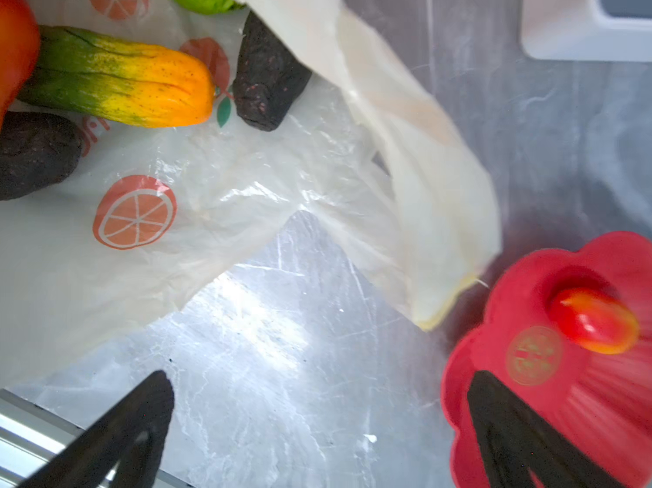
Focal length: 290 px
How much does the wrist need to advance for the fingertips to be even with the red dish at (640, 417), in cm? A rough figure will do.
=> 11 cm ahead.
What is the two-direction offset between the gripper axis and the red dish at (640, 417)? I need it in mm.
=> It's 307 mm right and 199 mm down.
